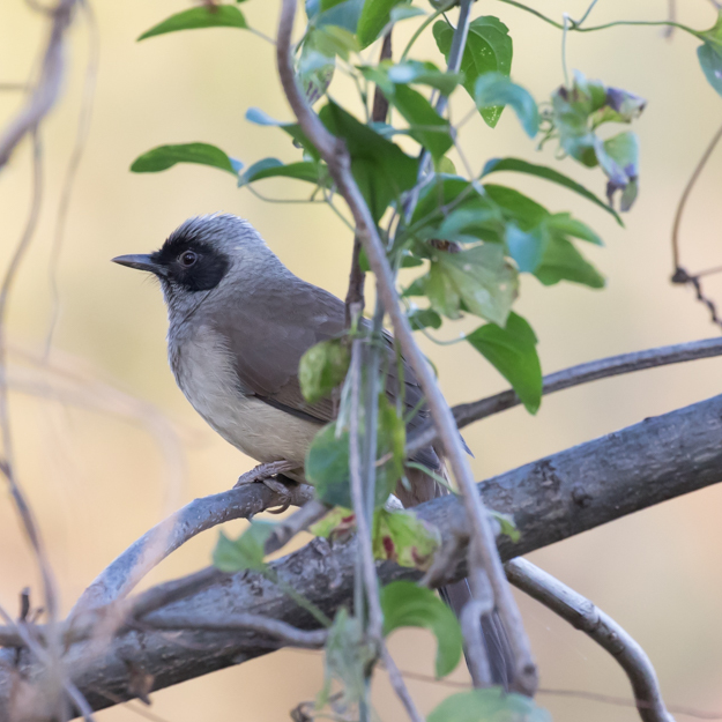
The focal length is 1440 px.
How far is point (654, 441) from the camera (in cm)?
43.9
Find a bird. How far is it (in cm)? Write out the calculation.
Position in the image: (262, 362)
Opposite edges: (169, 237), (512, 667)
Span in the image = sqrt((512 - 169)**2 + (667 - 237)**2) = 550 px
Real span ~ 25.5 cm
Distance from the camera = focal length * real span / span in the image = 1440 * 25.5 / 550 = 66.8 cm
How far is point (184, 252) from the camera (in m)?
0.738
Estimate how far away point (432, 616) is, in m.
0.336
